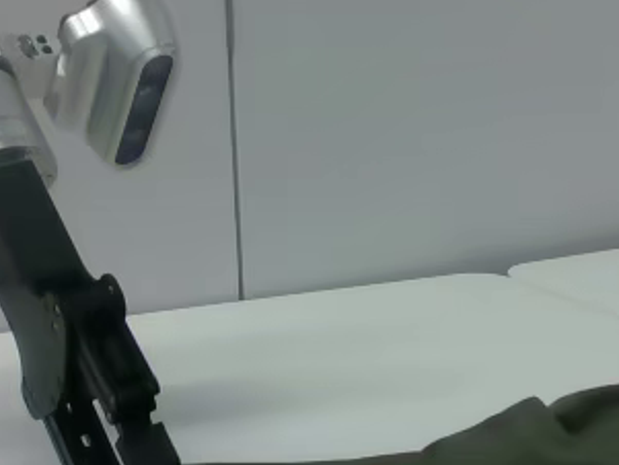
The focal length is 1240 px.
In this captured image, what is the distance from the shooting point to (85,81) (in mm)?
590

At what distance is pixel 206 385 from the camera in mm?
733

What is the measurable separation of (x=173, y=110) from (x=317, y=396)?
10.28 inches

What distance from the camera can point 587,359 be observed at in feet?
2.49

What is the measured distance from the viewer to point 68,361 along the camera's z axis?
0.53 metres

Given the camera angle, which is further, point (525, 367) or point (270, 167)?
point (270, 167)

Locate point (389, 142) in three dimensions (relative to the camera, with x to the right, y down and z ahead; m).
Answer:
(0.061, -0.068, 0.947)

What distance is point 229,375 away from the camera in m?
0.75

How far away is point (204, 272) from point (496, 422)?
35.3 cm

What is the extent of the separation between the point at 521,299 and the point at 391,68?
7.72 inches

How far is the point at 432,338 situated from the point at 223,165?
20.3cm

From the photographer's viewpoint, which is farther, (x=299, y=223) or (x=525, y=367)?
(x=299, y=223)

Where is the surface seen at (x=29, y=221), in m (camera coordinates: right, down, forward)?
(-0.120, -0.005, 0.533)

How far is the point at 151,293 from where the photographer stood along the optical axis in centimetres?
89.6

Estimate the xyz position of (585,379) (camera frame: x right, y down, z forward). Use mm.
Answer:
(160, 86, 724)

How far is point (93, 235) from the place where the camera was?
2.854 ft

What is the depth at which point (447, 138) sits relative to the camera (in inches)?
38.09

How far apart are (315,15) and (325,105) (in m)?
0.07

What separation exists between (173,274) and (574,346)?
292 mm

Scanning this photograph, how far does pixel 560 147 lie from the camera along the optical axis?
39.83 inches
